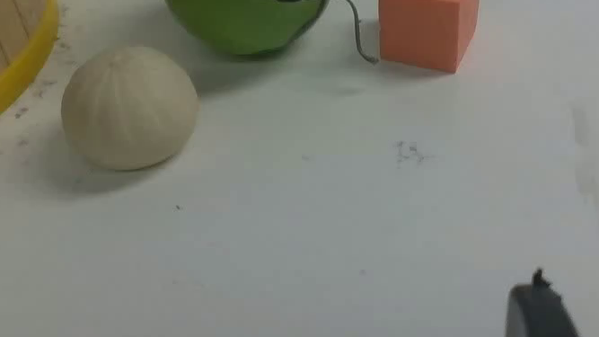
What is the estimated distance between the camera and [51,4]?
384 mm

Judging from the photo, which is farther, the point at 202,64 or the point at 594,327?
the point at 202,64

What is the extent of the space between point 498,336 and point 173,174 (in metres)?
0.135

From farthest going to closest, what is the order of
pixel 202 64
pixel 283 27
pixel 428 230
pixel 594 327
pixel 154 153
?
pixel 202 64
pixel 283 27
pixel 154 153
pixel 428 230
pixel 594 327

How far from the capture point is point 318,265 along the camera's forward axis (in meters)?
0.274

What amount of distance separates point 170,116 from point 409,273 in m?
0.105

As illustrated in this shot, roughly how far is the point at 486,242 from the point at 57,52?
21.8 cm

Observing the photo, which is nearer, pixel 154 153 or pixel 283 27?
pixel 154 153

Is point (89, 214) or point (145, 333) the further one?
point (89, 214)

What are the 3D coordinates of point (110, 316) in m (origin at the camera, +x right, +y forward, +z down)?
(-0.061, 0.266, 0.048)

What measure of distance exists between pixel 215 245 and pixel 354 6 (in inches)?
5.46

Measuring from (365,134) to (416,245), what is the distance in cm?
6.0

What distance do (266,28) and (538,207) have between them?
128mm

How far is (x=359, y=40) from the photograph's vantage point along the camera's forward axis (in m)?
0.362

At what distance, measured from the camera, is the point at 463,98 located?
330mm

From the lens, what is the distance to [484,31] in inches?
14.18

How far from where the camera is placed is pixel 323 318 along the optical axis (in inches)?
10.14

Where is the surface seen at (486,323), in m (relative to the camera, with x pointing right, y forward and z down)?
(0.057, 0.252, 0.048)

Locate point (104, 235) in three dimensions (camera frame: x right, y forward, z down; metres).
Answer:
(-0.069, 0.292, 0.024)

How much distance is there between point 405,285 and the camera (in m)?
0.264

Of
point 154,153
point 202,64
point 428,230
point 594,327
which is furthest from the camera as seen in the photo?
point 202,64

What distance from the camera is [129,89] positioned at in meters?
0.294

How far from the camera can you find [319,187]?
30.0 cm
